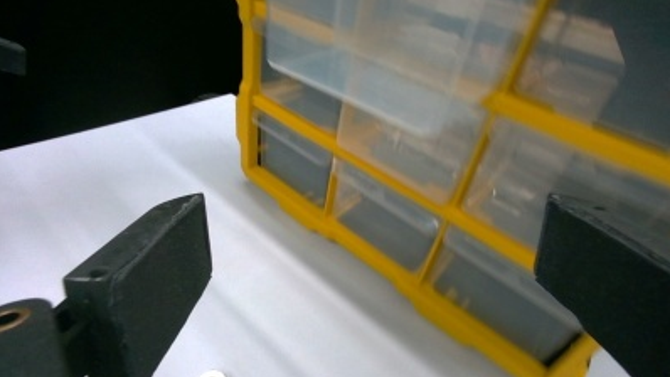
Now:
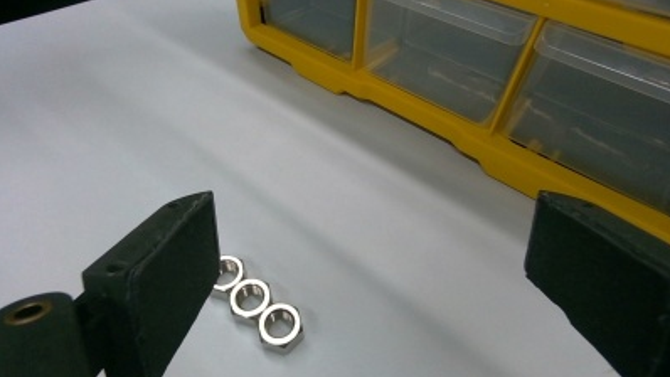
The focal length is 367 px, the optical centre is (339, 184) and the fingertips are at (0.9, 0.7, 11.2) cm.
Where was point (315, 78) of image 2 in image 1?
[295, 215]
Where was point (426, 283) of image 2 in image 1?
out of view
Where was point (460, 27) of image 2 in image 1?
[396, 215]
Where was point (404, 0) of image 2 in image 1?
[362, 188]
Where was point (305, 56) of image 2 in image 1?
[289, 198]
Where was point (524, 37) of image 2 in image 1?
[435, 233]
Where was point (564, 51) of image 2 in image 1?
[460, 249]
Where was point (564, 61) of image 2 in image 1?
[460, 254]
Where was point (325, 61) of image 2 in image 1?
[304, 205]
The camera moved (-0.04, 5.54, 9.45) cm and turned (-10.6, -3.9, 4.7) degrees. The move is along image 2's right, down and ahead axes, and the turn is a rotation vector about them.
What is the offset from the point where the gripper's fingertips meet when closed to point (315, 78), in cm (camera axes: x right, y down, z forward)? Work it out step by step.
In image 1: (295, 215)
Lens distortion: small
Corrected for the turn = (295, 215) rotated by (10.6, 3.9, -4.7) degrees = (320, 149)
Parallax in y = 149 - 78 = 71 px
Pixels from centre = 149 - 184 = -35 px
Depth = (focal length × move down - pixels from centre × move ahead) / parallax = (367 × 5.54 - (-35) × 9.45) / 71 = (2033.18 - (-330.75)) / 71 = 2363.93 / 71 = 33.3 cm
Right of the camera = (x - centre x) × depth / focal length = (315 - 339) × 33.3 / 367 = -2.2 cm
Down from the camera = (y - centre y) × depth / focal length = (78 - 184) × 33.3 / 367 = -9.6 cm
From the fingertips = (right, down, depth) - fingertips = (-2.2, -9.6, 33.3) - (0.9, 0.7, 11.2) = (-3.1, -10.3, 22.1) cm
Is that point where the fingertips would close? no
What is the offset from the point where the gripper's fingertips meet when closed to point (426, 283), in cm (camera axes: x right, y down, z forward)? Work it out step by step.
In image 1: out of view, so can't triangulate
Estimated depth ≈ 20.2 cm
Right of the camera = (x - centre x) × depth / focal length = (426 - 339) × 20.2 / 367 = 4.8 cm
Down from the camera = (y - centre y) × depth / focal length = (283 - 184) × 20.2 / 367 = 5.4 cm
From the fingertips = (right, down, depth) - fingertips = (4.8, 5.4, 20.2) - (0.9, 0.7, 11.2) = (3.9, 4.7, 9.0) cm
Is that point where the fingertips would close? no
